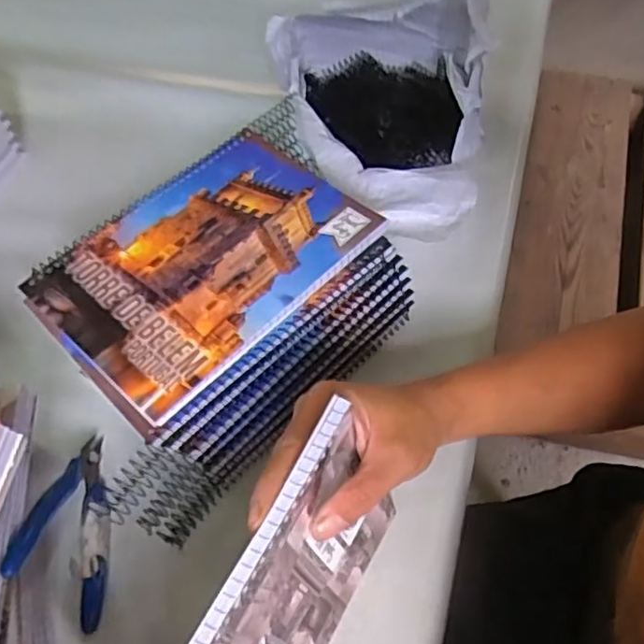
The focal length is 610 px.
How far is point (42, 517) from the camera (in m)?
0.352
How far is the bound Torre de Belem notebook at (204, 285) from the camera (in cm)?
40.4
